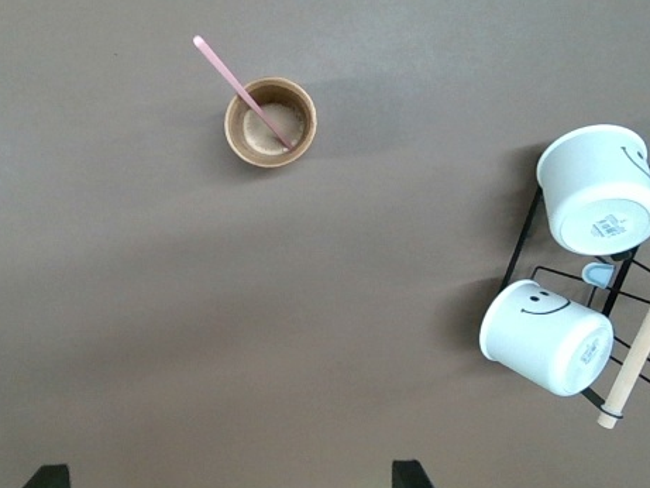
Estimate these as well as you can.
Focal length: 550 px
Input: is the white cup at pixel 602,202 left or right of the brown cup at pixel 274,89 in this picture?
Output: Right
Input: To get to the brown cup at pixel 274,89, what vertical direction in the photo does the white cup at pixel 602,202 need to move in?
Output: Up
